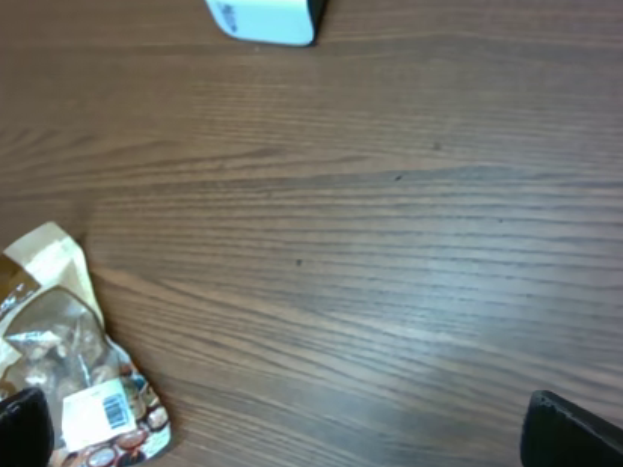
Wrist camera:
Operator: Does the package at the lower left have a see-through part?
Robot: Yes, it does.
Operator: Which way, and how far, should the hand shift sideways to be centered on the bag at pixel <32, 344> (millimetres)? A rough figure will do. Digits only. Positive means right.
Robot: -196
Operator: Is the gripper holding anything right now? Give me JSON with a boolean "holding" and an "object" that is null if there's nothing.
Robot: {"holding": false, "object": null}
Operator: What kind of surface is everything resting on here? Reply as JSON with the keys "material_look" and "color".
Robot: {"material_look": "wood grain", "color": "brown"}
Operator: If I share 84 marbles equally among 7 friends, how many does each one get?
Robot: 12 marbles
